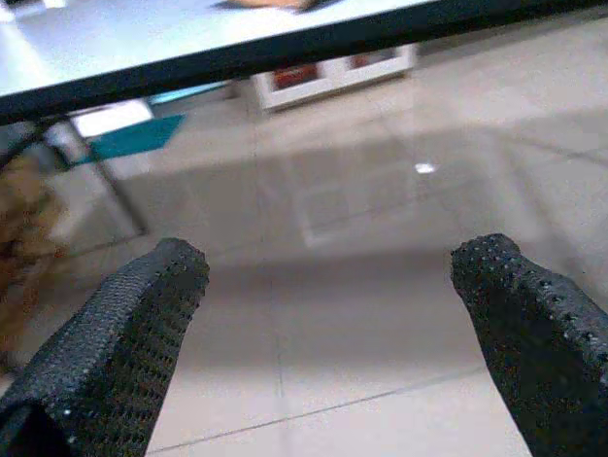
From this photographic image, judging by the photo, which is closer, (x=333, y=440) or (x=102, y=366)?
(x=102, y=366)

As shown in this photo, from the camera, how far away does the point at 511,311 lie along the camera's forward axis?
78 millimetres

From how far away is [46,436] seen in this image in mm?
52

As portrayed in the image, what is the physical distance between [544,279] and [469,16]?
25.4 cm

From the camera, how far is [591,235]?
0.891 m

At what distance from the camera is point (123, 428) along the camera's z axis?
0.210 feet

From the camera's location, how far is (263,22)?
0.310 metres

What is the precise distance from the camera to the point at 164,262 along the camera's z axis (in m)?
0.084

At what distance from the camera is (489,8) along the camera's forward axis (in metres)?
0.259

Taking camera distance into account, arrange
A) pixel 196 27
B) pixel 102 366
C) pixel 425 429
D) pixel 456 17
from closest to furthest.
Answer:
pixel 102 366
pixel 456 17
pixel 196 27
pixel 425 429

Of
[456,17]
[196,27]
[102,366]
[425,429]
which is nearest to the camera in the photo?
[102,366]

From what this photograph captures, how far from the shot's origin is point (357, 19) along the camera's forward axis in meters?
0.270

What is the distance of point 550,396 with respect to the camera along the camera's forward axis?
68 millimetres

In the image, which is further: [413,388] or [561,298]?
[413,388]

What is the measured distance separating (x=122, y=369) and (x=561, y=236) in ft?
3.446

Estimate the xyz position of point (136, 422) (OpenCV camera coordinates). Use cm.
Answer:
(-2.9, 3.3, 6.8)

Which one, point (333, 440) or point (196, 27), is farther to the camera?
point (333, 440)

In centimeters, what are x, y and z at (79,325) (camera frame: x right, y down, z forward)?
(-3.6, 1.6, 6.3)

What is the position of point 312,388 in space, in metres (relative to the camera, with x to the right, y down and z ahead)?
(0.016, 0.323, 0.802)

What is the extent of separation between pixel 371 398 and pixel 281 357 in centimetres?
21.2

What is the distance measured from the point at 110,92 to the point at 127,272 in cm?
31.1

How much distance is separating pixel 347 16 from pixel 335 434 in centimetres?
70.2

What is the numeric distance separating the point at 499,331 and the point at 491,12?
0.259 m
